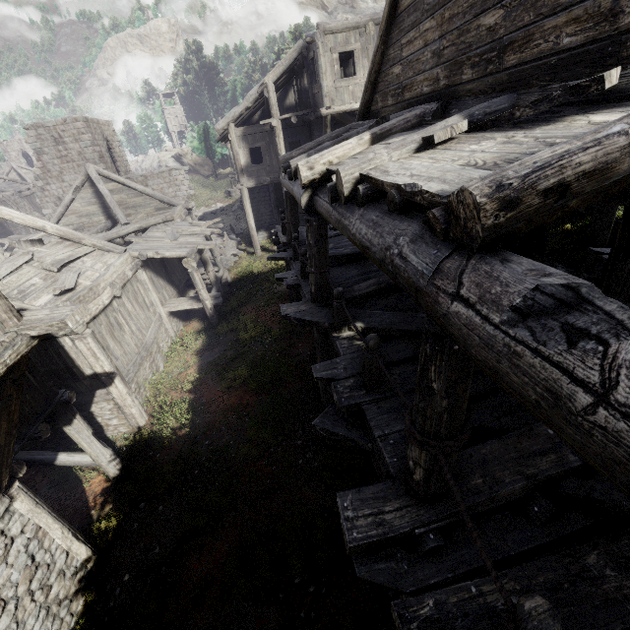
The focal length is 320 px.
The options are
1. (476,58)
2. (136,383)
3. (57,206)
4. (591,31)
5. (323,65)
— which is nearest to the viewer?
(591,31)

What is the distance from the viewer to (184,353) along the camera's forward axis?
13961mm

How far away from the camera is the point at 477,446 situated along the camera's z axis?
10.6 feet

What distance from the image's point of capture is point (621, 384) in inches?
41.2

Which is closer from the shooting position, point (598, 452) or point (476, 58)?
point (598, 452)

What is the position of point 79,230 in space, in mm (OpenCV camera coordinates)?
(-14992, -5352, 20031)

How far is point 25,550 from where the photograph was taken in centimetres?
553

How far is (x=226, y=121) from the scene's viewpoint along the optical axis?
17.8m

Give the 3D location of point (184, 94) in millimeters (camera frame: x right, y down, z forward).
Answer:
(-27328, -46097, 66000)

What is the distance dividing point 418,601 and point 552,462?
1717 mm

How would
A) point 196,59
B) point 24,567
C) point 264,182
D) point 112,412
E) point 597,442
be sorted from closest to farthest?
point 597,442
point 24,567
point 112,412
point 264,182
point 196,59

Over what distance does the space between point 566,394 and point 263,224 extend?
23250 millimetres

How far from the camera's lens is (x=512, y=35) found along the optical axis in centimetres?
376

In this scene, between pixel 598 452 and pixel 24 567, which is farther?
pixel 24 567

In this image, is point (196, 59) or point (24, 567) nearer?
point (24, 567)

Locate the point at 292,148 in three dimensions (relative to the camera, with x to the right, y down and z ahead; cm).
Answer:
(-163, -1228, 2319)

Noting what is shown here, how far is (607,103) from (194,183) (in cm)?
4268

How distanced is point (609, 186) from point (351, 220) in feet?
7.42

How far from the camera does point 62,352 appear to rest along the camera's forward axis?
9.31 m

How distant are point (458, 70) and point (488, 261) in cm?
469

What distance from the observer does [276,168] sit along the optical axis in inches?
766

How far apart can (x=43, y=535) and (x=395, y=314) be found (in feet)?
25.4

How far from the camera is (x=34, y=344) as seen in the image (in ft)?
13.5
